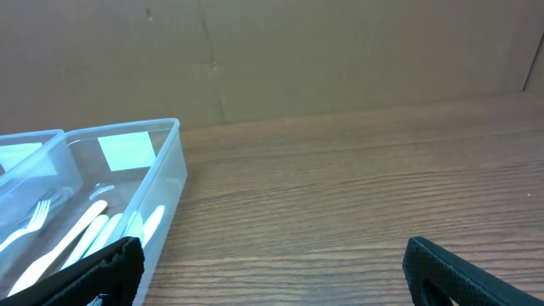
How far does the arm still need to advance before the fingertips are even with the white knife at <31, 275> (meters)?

That'd be 0.148m.

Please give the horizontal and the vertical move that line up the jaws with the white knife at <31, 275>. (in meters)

It needs 0.269m to the left and 0.183m down.

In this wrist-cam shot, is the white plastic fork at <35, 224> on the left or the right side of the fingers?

Left, I think.

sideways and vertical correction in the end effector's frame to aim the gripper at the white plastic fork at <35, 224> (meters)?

In the gripper's frame, pointing the fingers straight at the white plastic fork at <35, 224> calls for a shift of 0.327m to the left and 0.178m down.

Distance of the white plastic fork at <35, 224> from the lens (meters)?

The white plastic fork at <35, 224> sits about 0.379m away.

